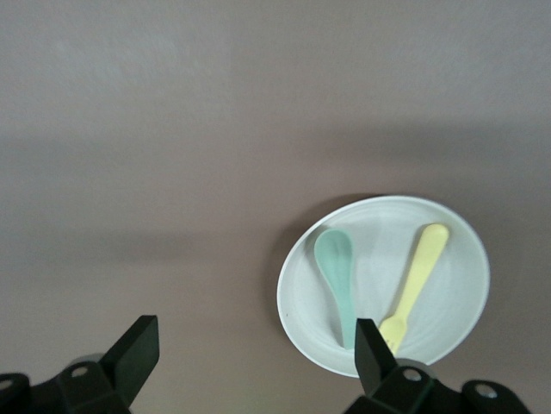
(1) To line up sideways with the plate at pixel (383,224), should the gripper move to the left or to the right?
Solution: right
(2) Which horizontal side of the robot's hand does the spoon at pixel (333,254) occupy in the photo?
Solution: right
(3) Based on this camera view, which vertical direction (up or down) moves the gripper toward the plate at pixel (383,224)?
Solution: up
